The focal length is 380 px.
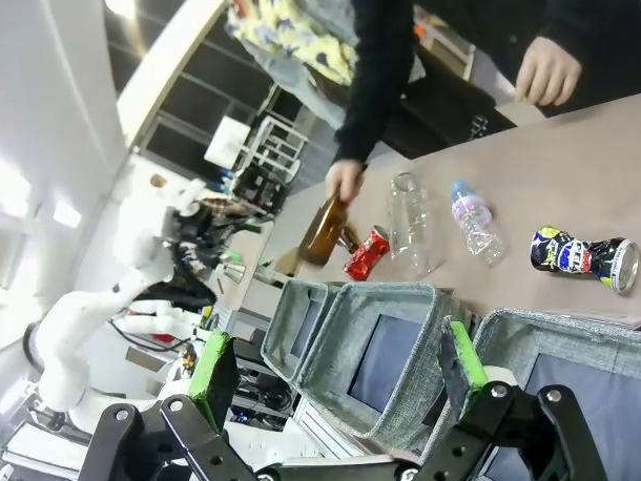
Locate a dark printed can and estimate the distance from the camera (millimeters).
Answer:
(577, 255), 349 millimeters

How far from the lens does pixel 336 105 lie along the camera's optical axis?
1.230 metres

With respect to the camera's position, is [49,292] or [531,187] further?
[49,292]

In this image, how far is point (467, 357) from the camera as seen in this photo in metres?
0.113

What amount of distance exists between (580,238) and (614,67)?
0.272 metres

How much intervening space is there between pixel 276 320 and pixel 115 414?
3.093 feet

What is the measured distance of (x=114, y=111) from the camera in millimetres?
4029

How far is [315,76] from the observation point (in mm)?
1191

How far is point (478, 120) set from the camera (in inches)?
47.39

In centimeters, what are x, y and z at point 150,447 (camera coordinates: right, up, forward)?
(-4.9, -6.0, 9.2)

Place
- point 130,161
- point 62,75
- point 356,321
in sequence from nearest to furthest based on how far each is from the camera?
point 356,321 < point 62,75 < point 130,161

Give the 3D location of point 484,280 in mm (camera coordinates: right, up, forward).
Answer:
(239, -58, 520)

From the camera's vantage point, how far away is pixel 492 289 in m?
0.501

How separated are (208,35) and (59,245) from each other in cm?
382.2

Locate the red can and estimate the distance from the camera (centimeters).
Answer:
(367, 253), 80.8 centimeters

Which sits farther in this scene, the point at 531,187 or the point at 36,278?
the point at 36,278

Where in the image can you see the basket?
(535,328)

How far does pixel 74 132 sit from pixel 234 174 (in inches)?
84.03

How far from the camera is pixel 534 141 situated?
0.530 m

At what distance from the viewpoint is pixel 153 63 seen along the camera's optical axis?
4.847 m
